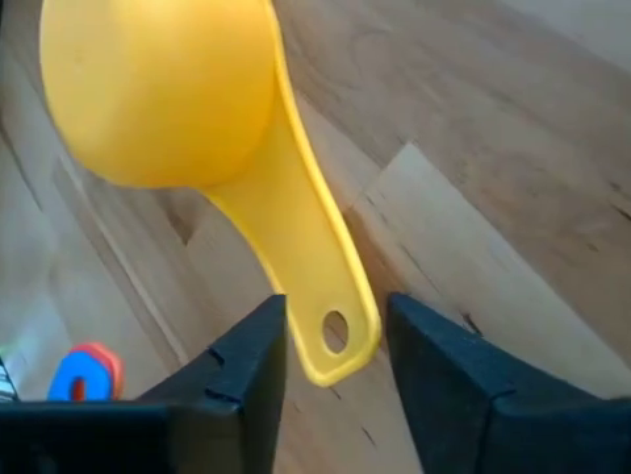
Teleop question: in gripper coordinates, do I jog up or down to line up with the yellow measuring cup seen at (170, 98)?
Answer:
Up.
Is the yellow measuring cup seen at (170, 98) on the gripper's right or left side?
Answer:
Left.
